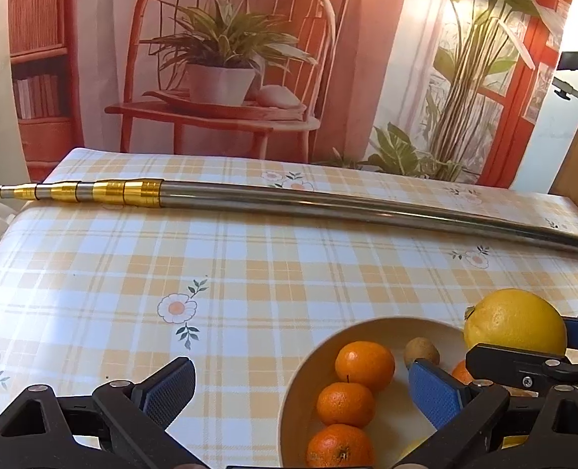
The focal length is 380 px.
### Please identify which of the spot at pixel (62, 252) and the spot at pixel (120, 43) is nearest the camera.
spot at pixel (62, 252)

### How far from the spot at pixel (62, 252) is the spot at pixel (26, 78) (cm)? Number only.
65.0

### is the spot at pixel (293, 178) nearer to camera compared to the spot at pixel (420, 468)
No.

### Distance between the spot at pixel (420, 468) and the spot at pixel (534, 337) please
I need it in cm. Number only.
13.8

### Can you tell if the spot at pixel (26, 78) is more than 150 centimeters away from the camera?
No.

### Where along the depth axis is the spot at pixel (350, 28), counting from the camera (cm)? Number only.
64.9

### Give the depth of the spot at pixel (534, 337) relative to the camera. I need it in cm. Number only.
15.3

